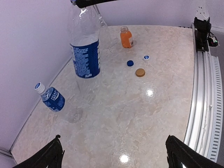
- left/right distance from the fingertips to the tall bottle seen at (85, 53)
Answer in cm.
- left 4.2 cm
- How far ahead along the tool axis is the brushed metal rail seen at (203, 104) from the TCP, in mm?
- about 213 mm
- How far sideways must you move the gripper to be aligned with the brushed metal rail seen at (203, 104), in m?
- right 0.313 m
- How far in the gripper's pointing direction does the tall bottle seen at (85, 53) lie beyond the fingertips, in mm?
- about 122 mm
